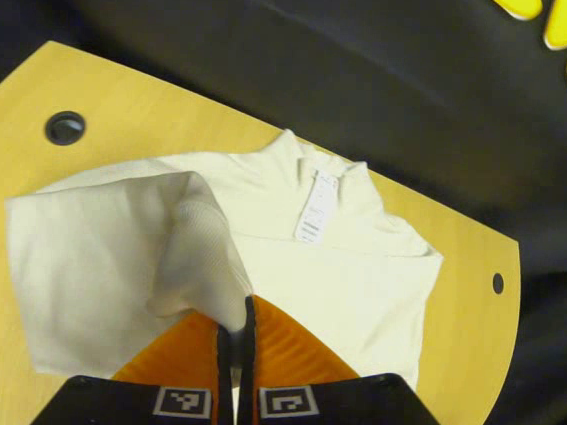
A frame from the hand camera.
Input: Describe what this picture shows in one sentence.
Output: A gripper with orange and black fingers holds part of a cream garment with a white tag, which is spread out on a light wooden table.
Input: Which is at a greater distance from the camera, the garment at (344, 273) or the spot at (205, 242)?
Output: garment
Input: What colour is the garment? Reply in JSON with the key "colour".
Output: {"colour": "cream"}
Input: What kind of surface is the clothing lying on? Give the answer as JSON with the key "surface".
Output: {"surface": "wooden tabletop"}
